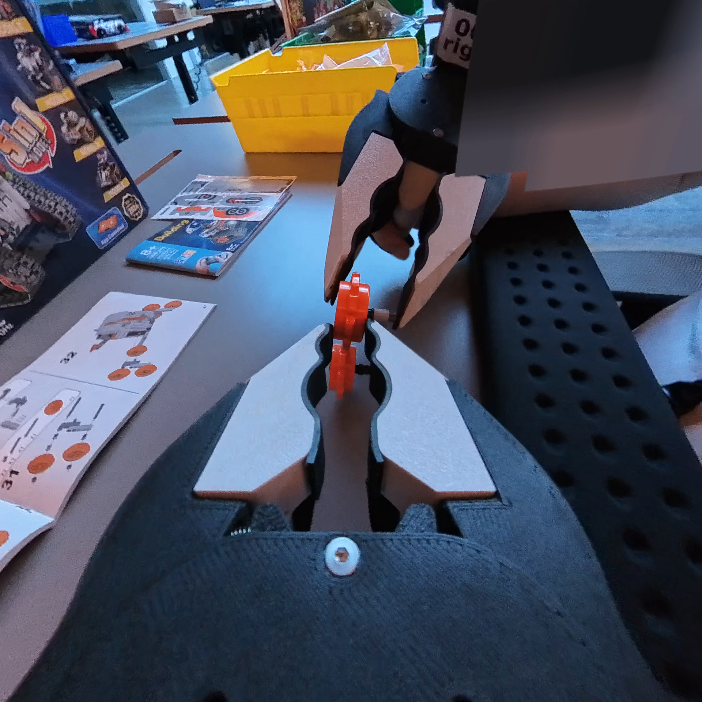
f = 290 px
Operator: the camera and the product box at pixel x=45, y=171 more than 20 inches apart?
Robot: Nope.
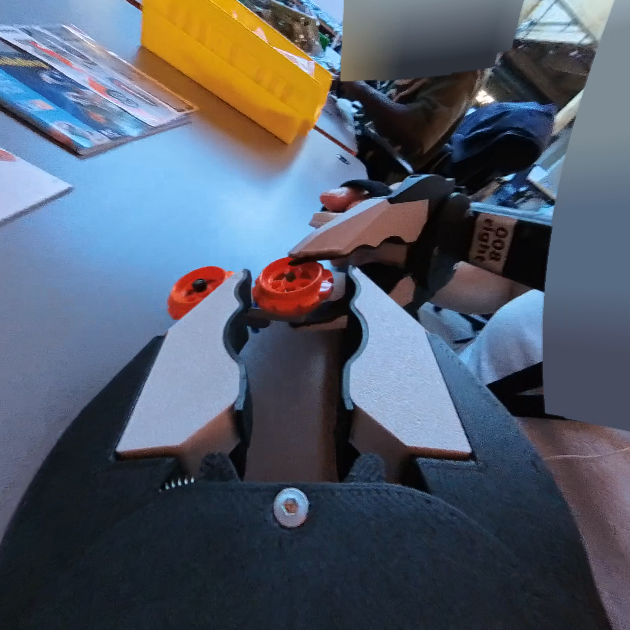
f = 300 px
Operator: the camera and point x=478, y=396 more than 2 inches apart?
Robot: Yep.
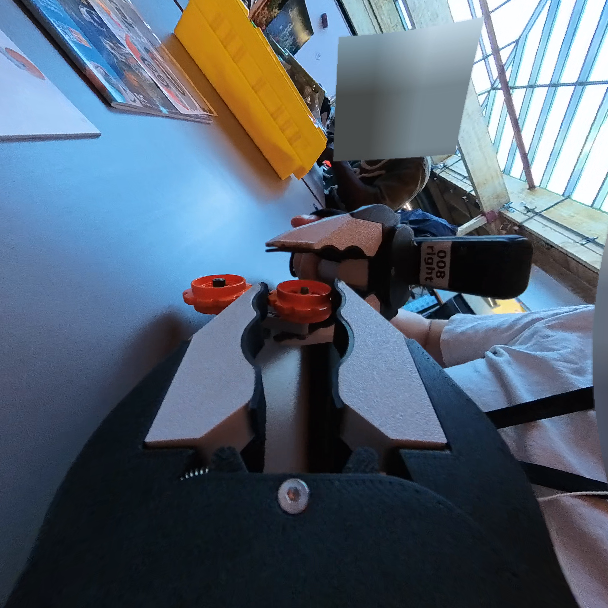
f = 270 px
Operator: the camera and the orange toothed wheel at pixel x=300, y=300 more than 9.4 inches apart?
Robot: Nope.
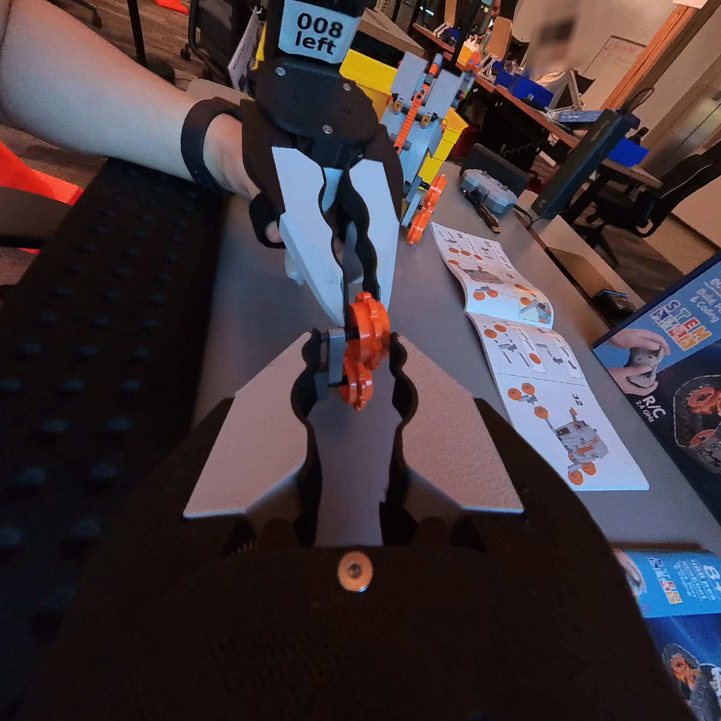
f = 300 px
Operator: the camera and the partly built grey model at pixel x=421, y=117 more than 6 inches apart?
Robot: Yep.
